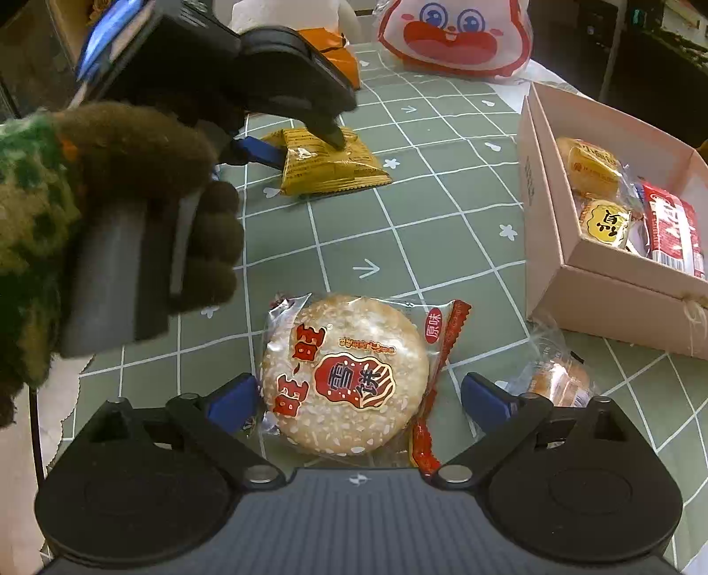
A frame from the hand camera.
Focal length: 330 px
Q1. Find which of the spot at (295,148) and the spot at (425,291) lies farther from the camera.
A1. spot at (295,148)

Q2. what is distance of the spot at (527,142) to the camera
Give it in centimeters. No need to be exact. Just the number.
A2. 21

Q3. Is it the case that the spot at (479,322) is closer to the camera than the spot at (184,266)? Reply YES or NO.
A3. NO

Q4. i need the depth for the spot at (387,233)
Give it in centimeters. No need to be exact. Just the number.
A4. 21

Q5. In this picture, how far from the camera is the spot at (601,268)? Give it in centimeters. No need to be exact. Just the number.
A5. 12

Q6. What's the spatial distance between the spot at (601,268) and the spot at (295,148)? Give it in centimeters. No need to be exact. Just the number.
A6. 21

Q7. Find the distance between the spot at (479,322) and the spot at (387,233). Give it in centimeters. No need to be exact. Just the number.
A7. 8

